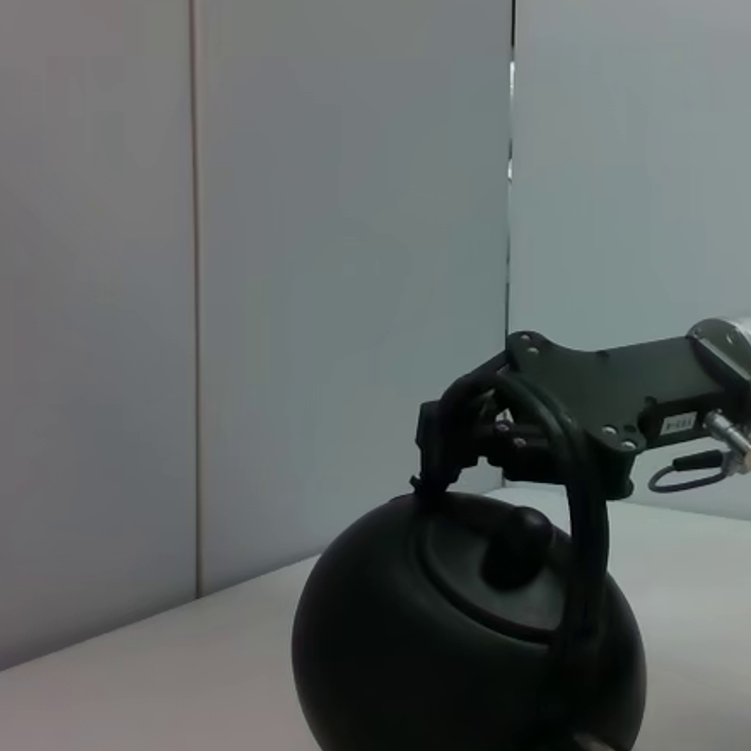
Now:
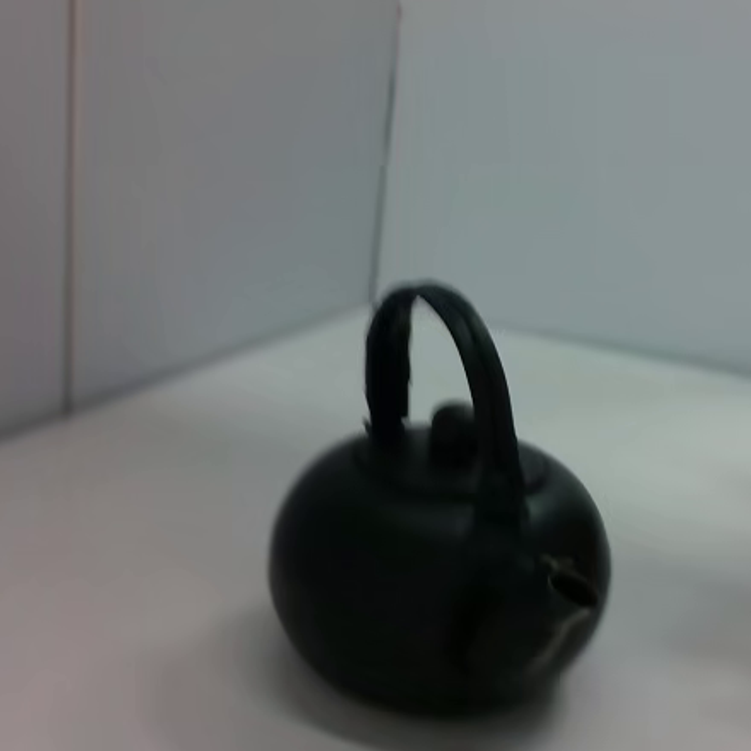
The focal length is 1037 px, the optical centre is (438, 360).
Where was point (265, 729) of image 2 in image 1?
out of view
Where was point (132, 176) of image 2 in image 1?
[255, 372]
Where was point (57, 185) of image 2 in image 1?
[184, 382]
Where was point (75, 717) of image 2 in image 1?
out of view
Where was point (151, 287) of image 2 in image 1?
[276, 474]
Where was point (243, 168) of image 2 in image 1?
[362, 361]
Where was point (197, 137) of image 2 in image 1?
[316, 334]
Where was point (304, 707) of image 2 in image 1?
out of view
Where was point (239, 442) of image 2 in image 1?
hidden
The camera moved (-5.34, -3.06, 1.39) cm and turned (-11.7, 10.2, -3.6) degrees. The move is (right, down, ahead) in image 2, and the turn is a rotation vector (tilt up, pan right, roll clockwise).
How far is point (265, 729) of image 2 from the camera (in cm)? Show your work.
Same point in image 1: out of view, so can't triangulate
Depth by eye ≈ 36.5 cm
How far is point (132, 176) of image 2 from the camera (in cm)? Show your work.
Same point in image 1: (255, 372)
Lens distortion: small
Corrected for the turn = (255, 372) rotated by (11.7, -10.2, 3.6) degrees = (56, 134)
Parallax in x = 56 - 132 = -76 px
Pixels from centre = 56 - 438 = -382 px
Depth = (focal length * move right - pixels from centre * move ahead) / parallax = (1037 * (-5.34) - (-382) * 1.39) / (-76) = (-5537.58 - (-530.98)) / (-76) = -5006.6 / (-76) = 65.9 cm
